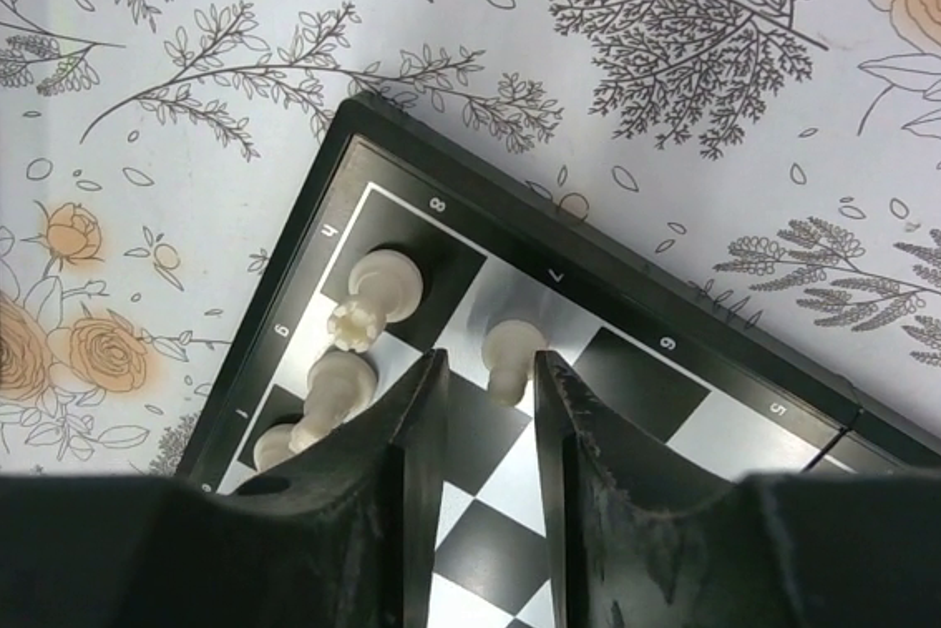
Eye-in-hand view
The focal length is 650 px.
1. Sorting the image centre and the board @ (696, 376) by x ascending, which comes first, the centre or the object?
The centre.
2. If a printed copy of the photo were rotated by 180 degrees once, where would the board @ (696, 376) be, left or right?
Left.
